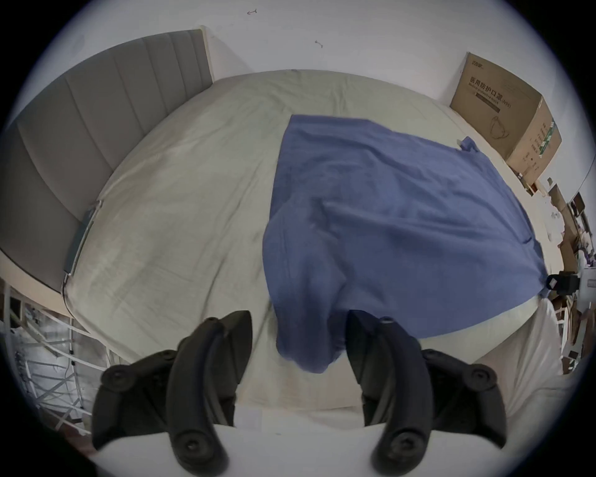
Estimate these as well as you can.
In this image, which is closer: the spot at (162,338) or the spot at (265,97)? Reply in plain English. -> The closer one is the spot at (162,338).
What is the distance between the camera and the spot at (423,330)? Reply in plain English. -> That's 13.6 centimeters.
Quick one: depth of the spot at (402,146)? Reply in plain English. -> 25.3 centimeters from the camera.
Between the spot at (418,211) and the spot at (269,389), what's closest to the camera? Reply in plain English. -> That would be the spot at (269,389).
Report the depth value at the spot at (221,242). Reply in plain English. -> It's about 16.6 centimeters away.
